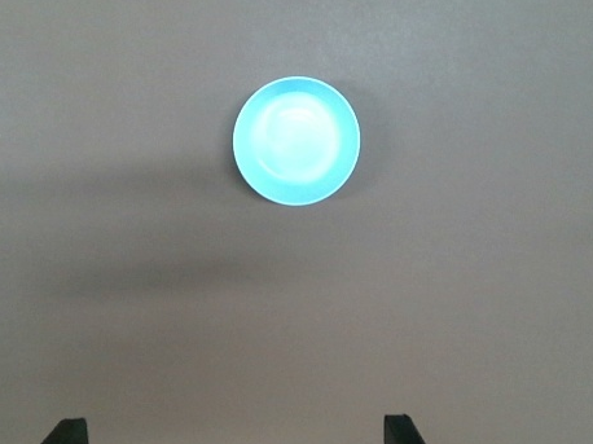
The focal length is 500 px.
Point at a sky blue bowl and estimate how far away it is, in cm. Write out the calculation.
Location: (297, 127)
Opposite edges: (296, 77), (296, 205)
Span in pixels = 205 - 77 = 128 px
Real span ≈ 12.5 cm
Depth = focal length × real span / span in pixels = 500 × 12.5 / 128 = 48.8 cm
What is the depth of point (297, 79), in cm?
47.6
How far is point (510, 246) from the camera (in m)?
0.53
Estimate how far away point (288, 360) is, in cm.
58.0
